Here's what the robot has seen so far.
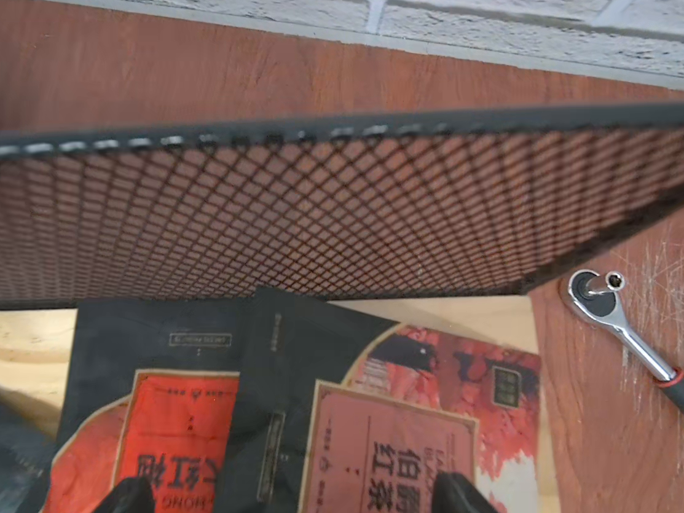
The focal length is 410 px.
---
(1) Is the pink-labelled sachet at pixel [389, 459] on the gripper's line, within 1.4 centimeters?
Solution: No
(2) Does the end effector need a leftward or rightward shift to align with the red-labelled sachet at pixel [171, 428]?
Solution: left
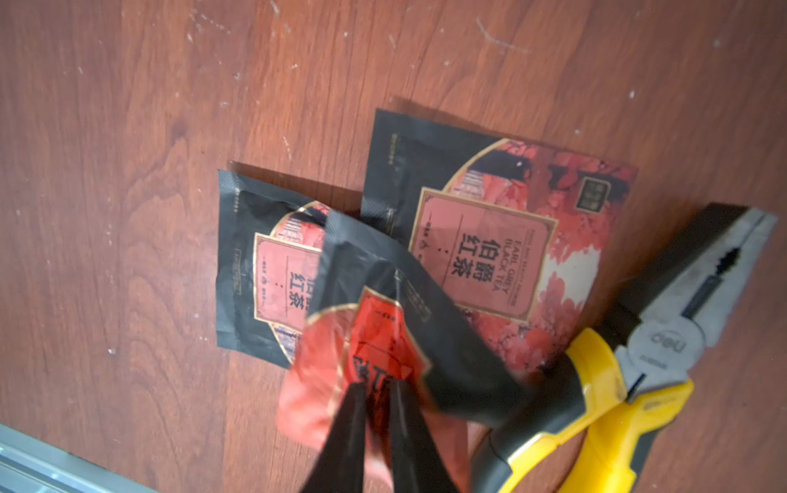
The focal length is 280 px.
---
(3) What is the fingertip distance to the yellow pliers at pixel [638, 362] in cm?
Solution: 8.5
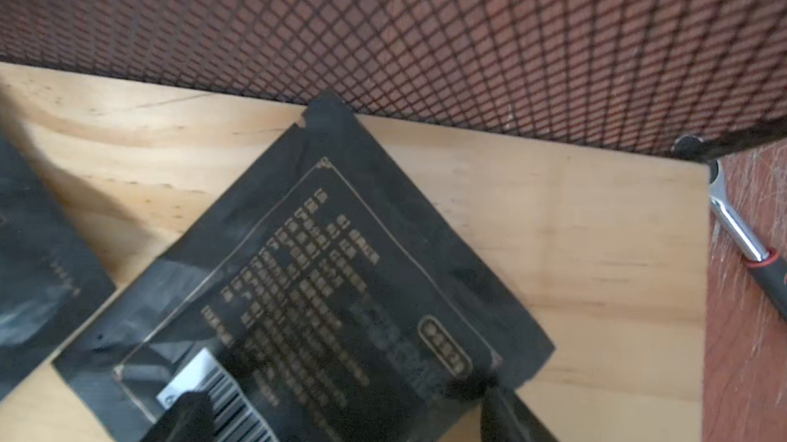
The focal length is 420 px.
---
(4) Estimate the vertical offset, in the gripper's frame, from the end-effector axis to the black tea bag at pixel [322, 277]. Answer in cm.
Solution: up: 2.6
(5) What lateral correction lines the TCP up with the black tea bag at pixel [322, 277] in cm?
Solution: left: 0.8
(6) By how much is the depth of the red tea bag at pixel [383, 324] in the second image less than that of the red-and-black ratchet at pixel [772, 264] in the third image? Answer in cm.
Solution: 16.3
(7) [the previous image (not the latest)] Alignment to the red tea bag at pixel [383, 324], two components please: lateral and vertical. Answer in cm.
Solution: left: 0.0, up: 2.2
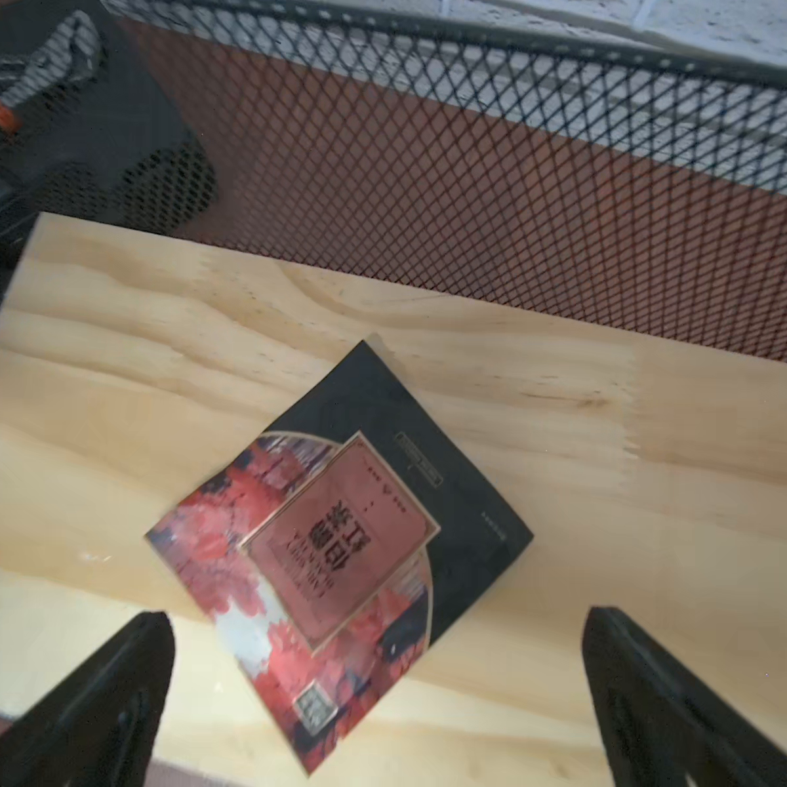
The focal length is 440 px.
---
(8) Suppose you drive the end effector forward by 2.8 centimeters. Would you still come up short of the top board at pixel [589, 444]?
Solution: Yes
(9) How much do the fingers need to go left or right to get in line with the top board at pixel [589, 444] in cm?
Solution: right: 6.6
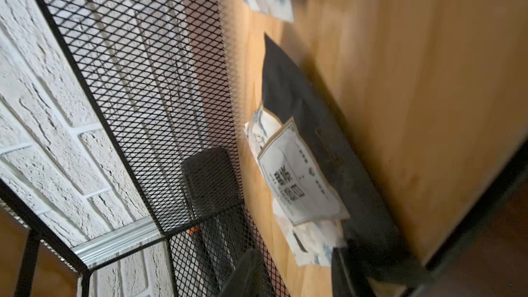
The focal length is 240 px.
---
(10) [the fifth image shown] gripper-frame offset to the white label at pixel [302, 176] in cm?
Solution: right: 0.0, up: 3.1, forward: 1.3
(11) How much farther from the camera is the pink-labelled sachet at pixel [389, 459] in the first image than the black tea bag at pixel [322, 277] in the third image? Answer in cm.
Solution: 2.0
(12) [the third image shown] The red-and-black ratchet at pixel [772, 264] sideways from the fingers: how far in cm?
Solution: right: 25.8
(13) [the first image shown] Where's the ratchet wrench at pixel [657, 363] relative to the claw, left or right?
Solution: right
